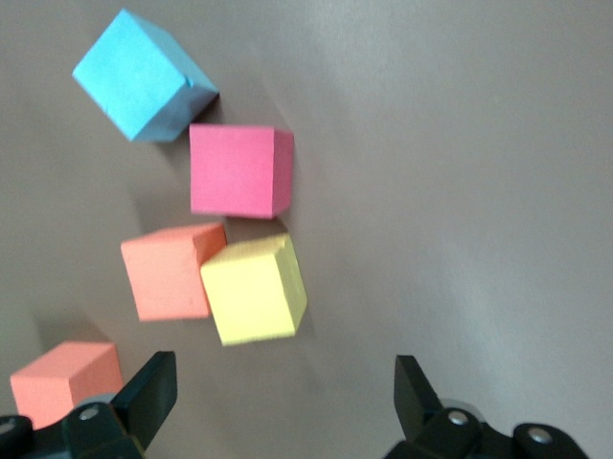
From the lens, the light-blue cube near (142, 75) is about 250 mm away.
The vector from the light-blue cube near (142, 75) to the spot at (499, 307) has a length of 324 mm.
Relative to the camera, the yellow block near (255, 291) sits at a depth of 271 mm.
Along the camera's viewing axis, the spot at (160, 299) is 284 mm out.
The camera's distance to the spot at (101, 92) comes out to 256 mm.
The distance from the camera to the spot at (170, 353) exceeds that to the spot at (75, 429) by 47 mm.
